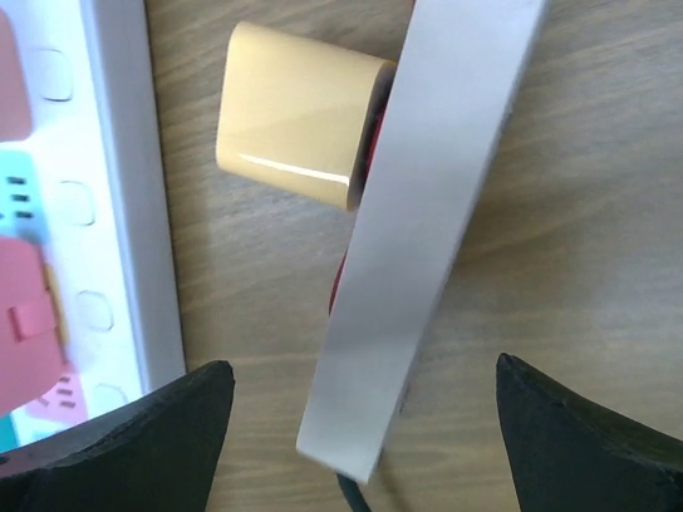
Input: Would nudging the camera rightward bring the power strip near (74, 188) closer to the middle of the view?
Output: no
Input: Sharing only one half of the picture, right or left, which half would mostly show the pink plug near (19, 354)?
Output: left
